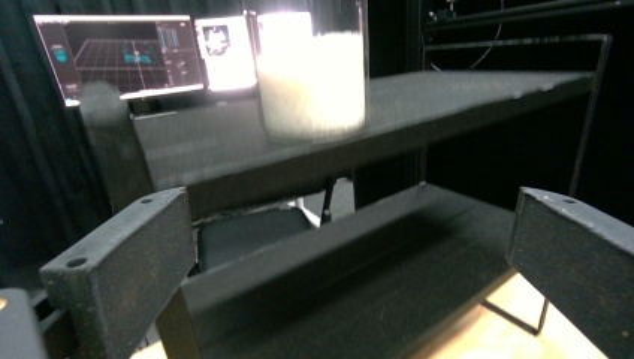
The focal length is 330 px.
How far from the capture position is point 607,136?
0.874 meters

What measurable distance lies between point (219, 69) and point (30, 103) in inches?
33.64

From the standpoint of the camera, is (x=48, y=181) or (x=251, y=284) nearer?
(x=251, y=284)

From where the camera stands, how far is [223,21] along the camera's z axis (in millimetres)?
1570

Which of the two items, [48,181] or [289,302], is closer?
[289,302]

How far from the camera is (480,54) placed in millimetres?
1136

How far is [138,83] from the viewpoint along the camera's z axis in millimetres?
1463

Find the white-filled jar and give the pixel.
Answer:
[310,71]

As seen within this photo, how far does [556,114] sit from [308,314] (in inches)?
39.10

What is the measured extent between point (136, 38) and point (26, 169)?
2.705ft

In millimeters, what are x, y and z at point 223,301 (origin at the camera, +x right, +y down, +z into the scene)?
(-109, 141, 377)

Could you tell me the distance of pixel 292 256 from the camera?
446 millimetres

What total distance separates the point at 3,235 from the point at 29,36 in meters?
0.925

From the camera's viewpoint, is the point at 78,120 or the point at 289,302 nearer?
the point at 289,302

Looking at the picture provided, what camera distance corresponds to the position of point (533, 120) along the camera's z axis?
39.61 inches

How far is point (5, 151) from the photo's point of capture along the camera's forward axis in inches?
56.90

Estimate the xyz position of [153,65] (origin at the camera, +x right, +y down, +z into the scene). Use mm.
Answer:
(-749, -525, 1475)

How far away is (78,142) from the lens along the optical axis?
159.8 centimetres
